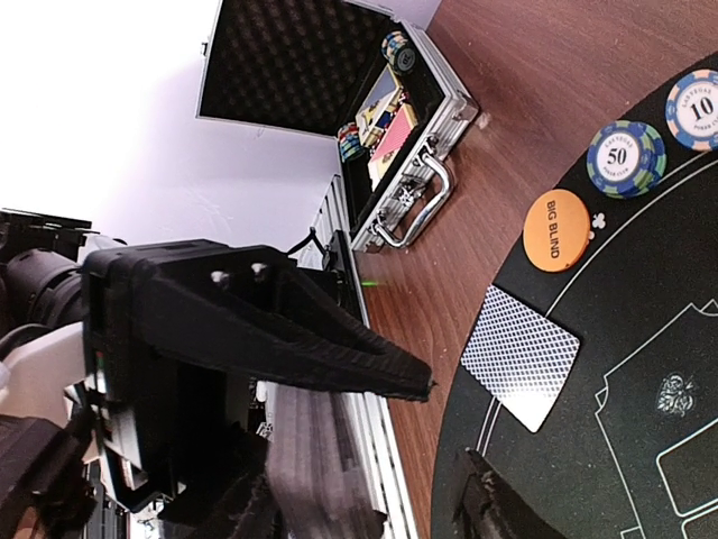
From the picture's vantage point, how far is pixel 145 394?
95 millimetres

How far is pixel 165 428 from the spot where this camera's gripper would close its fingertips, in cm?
6.7

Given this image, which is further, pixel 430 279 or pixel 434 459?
pixel 430 279

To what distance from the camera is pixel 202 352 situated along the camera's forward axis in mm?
87

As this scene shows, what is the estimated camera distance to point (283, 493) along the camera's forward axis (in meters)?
0.08

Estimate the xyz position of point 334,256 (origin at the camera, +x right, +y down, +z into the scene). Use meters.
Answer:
(-0.041, -0.014, 0.524)

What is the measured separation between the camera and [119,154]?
0.49 m

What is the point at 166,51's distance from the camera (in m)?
0.40

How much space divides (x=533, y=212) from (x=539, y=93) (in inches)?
3.52

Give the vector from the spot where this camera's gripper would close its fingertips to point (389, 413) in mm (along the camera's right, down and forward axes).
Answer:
(23, 89, 261)

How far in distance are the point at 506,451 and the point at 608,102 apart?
220mm

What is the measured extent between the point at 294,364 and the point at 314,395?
0.58 inches

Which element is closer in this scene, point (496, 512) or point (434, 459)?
point (496, 512)

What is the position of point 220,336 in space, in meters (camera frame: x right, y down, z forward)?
(-0.035, 0.017, 0.087)

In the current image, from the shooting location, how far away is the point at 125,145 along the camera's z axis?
48.5 centimetres

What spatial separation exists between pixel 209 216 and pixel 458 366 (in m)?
0.52

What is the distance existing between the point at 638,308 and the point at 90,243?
0.50 m

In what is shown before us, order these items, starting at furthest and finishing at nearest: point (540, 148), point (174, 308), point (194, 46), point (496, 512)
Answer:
point (194, 46)
point (540, 148)
point (174, 308)
point (496, 512)

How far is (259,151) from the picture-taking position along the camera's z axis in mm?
556

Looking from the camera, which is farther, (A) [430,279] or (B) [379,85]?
(B) [379,85]

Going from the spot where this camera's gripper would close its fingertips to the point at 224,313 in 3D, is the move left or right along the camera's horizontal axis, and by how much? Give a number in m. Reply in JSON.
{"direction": "left", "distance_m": 0.035}

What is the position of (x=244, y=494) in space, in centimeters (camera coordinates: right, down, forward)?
(-2.6, 4.9, 6.9)

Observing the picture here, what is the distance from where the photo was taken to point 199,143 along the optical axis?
1.706ft

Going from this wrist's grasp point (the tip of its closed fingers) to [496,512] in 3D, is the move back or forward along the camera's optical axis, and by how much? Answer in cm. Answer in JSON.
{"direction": "back", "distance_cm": 2.9}

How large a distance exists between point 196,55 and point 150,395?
47.6 centimetres

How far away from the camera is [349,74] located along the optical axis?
461 millimetres

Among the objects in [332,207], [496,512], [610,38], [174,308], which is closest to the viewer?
[496,512]
